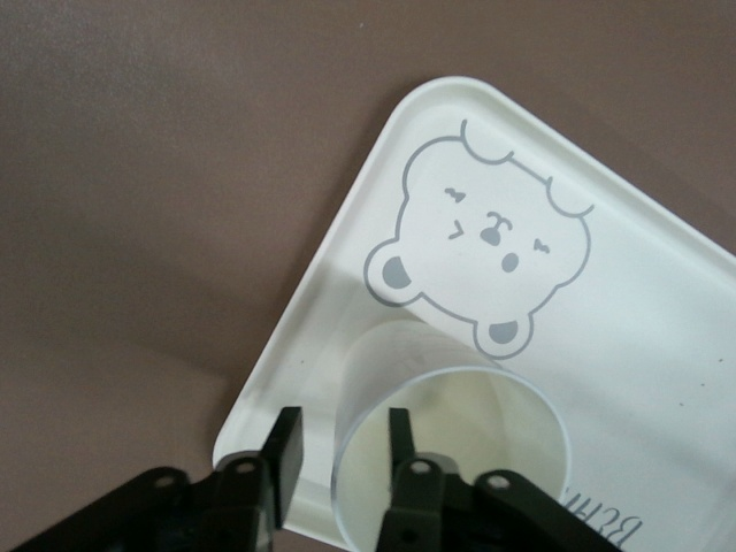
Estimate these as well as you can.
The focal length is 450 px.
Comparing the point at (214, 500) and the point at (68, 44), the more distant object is the point at (68, 44).
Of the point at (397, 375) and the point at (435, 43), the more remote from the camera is the point at (435, 43).
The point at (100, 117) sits one hundred seventy-eight millimetres from the camera.
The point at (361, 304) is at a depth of two hundred six millimetres.
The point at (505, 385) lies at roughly one hundred seventy millimetres from the camera.
